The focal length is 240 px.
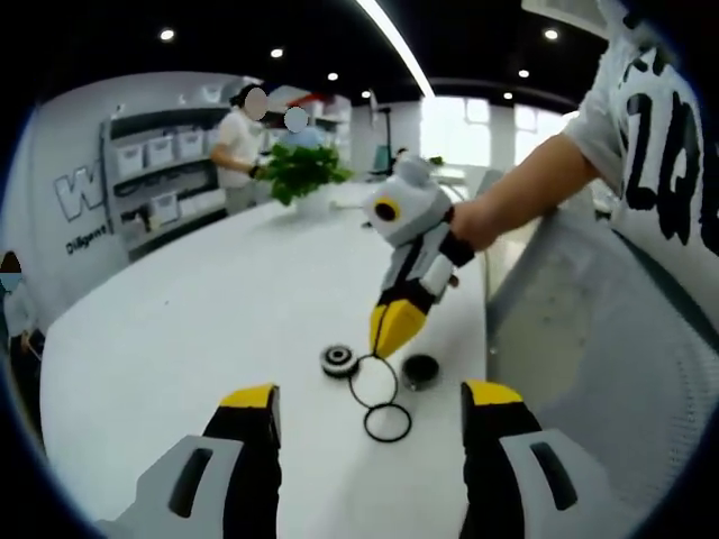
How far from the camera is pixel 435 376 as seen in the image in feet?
0.73

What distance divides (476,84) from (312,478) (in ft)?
18.10

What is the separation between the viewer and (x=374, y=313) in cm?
21.4

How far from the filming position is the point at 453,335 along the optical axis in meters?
0.30

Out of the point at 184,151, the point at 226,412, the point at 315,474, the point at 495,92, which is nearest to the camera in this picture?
the point at 226,412

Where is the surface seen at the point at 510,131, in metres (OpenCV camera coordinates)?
(3.052, -3.069, 3.705)

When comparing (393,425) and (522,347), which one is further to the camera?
(522,347)

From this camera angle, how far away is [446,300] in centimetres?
37.1

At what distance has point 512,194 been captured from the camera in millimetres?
247

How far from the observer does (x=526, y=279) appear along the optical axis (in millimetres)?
290

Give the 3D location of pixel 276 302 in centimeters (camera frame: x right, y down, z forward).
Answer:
(-15.2, 4.5, 38.4)

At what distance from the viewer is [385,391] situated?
229 millimetres

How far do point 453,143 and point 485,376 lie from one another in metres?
5.30

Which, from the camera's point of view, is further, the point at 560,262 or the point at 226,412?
the point at 560,262

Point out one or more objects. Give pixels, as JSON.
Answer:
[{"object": "loose ring", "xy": [388, 437]}]

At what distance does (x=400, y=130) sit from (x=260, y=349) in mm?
5470

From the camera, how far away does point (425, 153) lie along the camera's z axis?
4.57m

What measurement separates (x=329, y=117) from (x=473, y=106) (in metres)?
3.08
